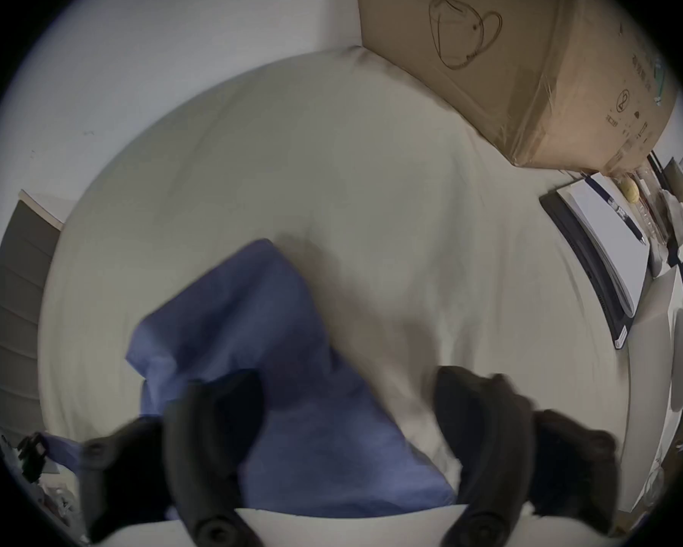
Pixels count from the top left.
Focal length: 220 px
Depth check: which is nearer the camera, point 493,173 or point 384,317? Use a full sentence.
Out of point 493,173 and point 384,317, closest to the camera is point 384,317.
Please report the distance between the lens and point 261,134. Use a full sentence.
The scene depth at point 261,134 is 19.6 centimeters.
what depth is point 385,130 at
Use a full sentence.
The distance between the lens and point 385,130 is 17.7 centimeters.
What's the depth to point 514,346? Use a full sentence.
From the viewpoint of this photo, point 514,346 is 9.7 centimeters away.
